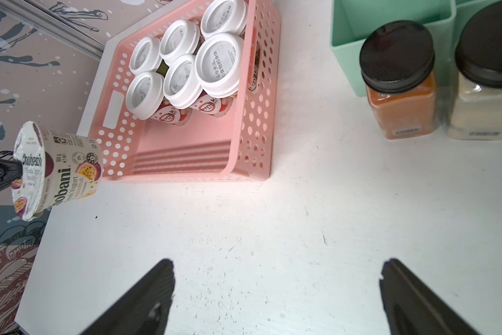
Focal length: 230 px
**Question:** What's the sideways direction that gets the gripper clear of the small yogurt cup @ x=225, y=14?
**Answer:** right

**Question:** Would you say the pink basket @ x=211, y=149 sits to the left of the gripper?
**Answer:** yes

**Question:** If the small yogurt cup is your reference, is the pink basket @ x=211, y=149 up or down in this image?
**Answer:** down

